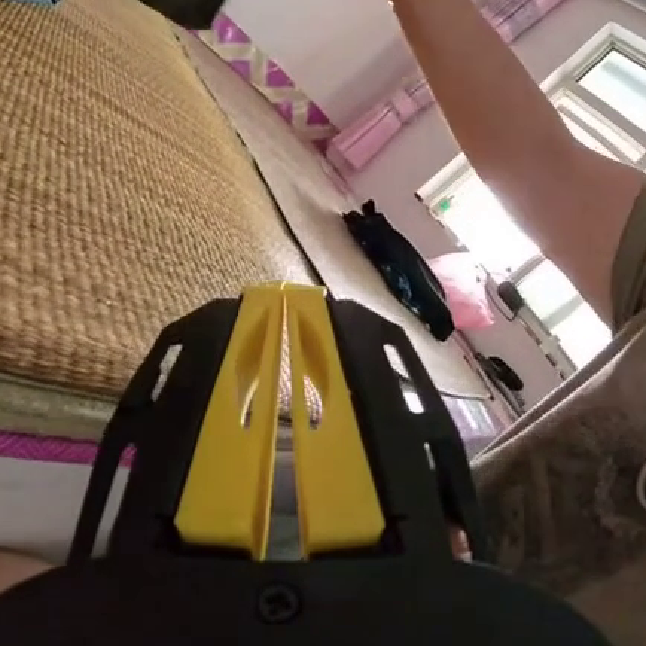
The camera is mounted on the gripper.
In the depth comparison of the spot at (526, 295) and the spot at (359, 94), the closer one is the spot at (526, 295).
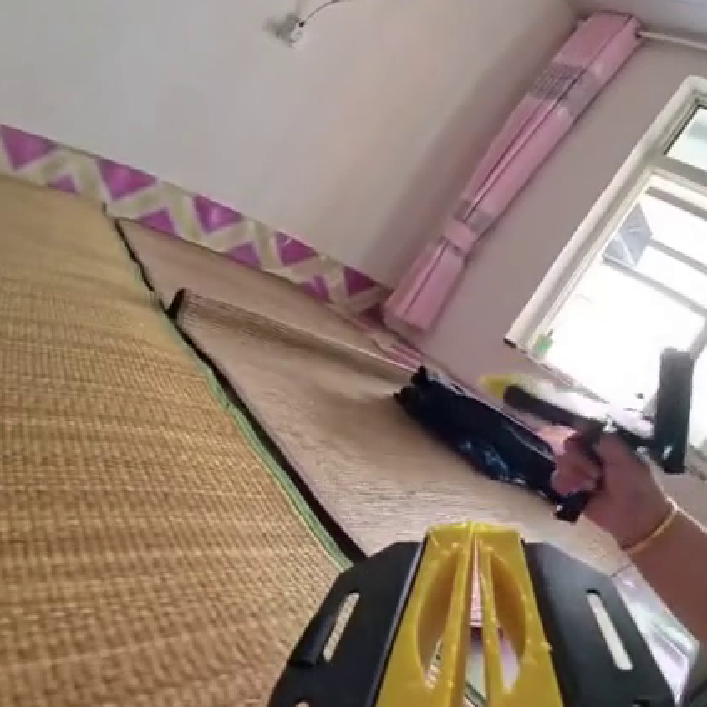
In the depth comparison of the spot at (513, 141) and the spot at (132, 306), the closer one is the spot at (132, 306).
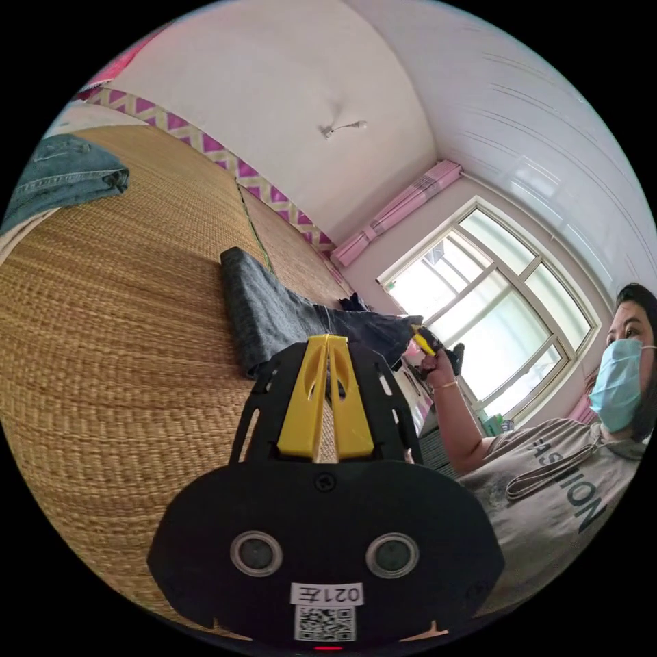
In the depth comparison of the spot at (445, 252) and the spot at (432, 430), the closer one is the spot at (432, 430).
